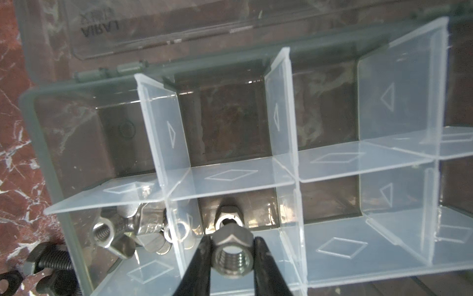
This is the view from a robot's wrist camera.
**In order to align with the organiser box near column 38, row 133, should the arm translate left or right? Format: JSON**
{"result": "left"}

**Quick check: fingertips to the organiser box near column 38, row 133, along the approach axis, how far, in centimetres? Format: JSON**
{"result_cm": 2.9}

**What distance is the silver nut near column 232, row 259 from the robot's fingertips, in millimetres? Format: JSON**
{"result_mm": 8}

